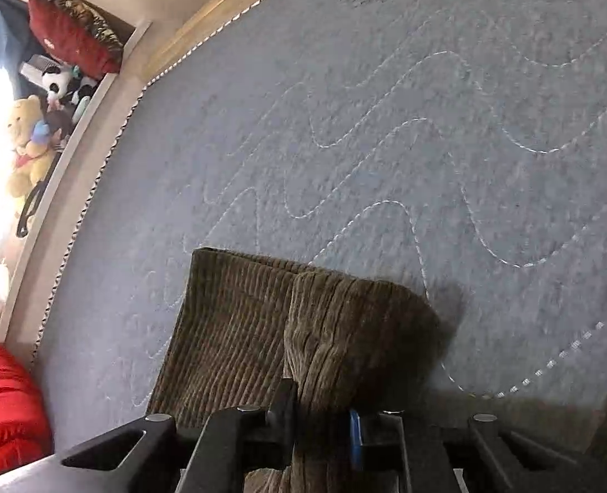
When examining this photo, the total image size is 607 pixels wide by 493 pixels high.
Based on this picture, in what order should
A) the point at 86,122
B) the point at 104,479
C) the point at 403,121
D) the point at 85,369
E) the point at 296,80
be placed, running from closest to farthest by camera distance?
the point at 104,479 → the point at 403,121 → the point at 296,80 → the point at 85,369 → the point at 86,122

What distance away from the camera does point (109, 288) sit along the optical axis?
592mm

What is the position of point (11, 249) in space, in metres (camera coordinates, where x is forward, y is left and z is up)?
(1.159, 0.999, 0.023)

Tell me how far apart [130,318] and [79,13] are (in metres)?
0.927

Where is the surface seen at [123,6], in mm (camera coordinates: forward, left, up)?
(961, 516, 702)

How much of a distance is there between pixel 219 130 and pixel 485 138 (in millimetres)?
343

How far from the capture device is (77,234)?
3.393ft

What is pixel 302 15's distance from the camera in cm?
42.7

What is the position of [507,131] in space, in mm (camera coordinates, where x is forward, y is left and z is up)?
(176, -96, 58)

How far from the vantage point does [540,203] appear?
15.1cm

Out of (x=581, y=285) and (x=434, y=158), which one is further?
(x=434, y=158)

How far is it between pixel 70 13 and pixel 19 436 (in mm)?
1020

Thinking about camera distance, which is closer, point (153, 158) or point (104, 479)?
point (104, 479)

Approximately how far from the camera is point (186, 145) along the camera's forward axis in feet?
1.767

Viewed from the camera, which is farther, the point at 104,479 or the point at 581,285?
the point at 581,285

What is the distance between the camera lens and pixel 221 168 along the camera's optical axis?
1.352 feet

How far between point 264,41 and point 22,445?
0.751 m

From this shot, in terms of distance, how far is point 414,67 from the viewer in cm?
24.5

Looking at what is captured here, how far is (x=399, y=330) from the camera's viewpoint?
139 millimetres

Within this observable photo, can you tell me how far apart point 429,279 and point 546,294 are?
56 millimetres

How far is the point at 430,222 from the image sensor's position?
0.628 ft

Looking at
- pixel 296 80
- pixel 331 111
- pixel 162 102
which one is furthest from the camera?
pixel 162 102

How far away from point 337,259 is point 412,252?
0.051m
